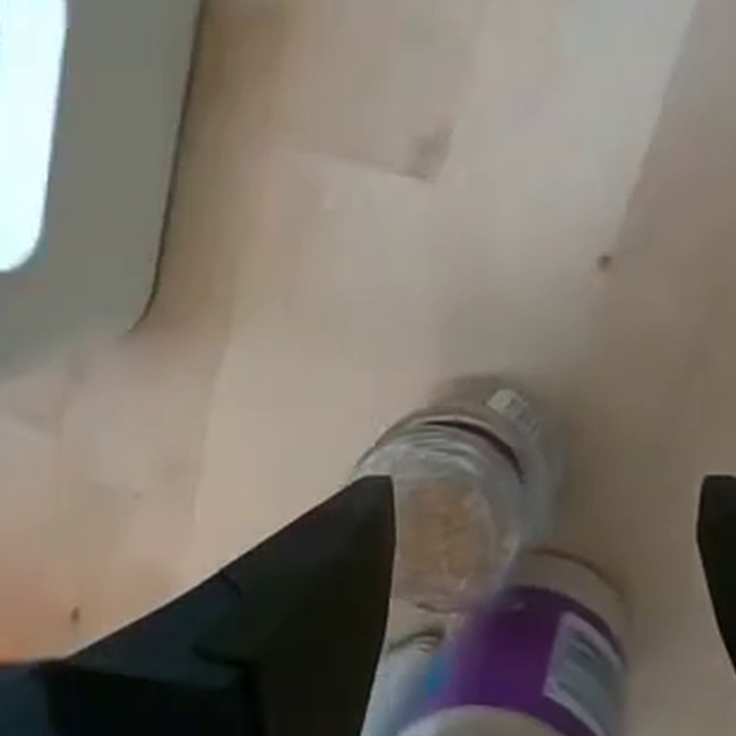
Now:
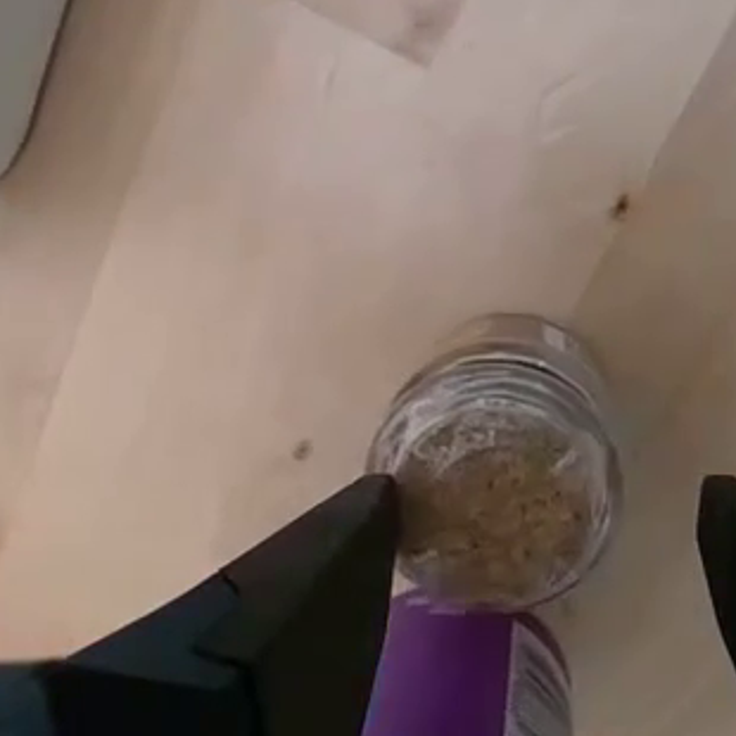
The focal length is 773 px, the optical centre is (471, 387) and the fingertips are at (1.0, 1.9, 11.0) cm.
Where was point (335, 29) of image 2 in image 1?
[361, 169]
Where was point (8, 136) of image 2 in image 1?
[141, 290]
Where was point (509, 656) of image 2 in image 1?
[555, 636]
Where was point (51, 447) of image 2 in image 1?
[201, 516]
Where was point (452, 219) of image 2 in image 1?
[468, 297]
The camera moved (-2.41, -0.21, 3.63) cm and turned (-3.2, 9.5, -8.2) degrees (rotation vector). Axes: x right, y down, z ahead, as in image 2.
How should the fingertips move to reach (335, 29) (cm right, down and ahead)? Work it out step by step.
Match in image 1: (361, 169)
Lens distortion: small
Corrected for the turn = (361, 169) rotated by (3.2, -9.5, 8.2) degrees = (261, 89)
Disparity in x = 261 − 335 = -74 px
Pixels from centre = 261 − 471 = -210 px
Depth = (focal length × move right − pixels from centre × move ahead) ÷ disparity = (773 × (-2.41) − (-210) × 3.63) ÷ (-74) = (-1862.93 − (-762.3)) ÷ (-74) = -1100.63 ÷ (-74) = 14.9 cm
Right of the camera = (x − centre x) × depth ÷ focal length = (335 − 471) × 14.9 ÷ 773 = -2.6 cm
Down from the camera = (y − centre y) × depth ÷ focal length = (29 − 387) × 14.9 ÷ 773 = -6.9 cm
From the fingertips = (right, down, depth) − fingertips = (-2.6, -6.9, 14.9) − (1.0, 1.9, 11.0) = (-3.6, -8.8, 3.9) cm
Between the fingers? no
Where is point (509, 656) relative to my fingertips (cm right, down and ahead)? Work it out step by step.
Match in image 1: (555, 636)
Lens distortion: small
Corrected for the turn = (555, 636) rotated by (3.2, -9.5, 8.2) degrees = (394, 589)
Disparity in x = 394 − 509 = -115 px
Pixels from centre = 394 − 471 = -77 px
Depth = (focal length × move right − pixels from centre × move ahead) ÷ disparity = (773 × (-2.41) − (-77) × 3.63) ÷ (-115) = (-1862.93 − (-279.51)) ÷ (-115) = -1583.42 ÷ (-115) = 13.8 cm
Right of the camera = (x − centre x) × depth ÷ focal length = (509 − 471) × 13.8 ÷ 773 = 0.7 cm
Down from the camera = (y − centre y) × depth ÷ focal length = (656 − 387) × 13.8 ÷ 773 = 4.8 cm
From the fingertips = (right, down, depth) − fingertips = (0.7, 4.8, 13.8) − (1.0, 1.9, 11.0) = (-0.3, 2.9, 2.8) cm
Between the fingers? no
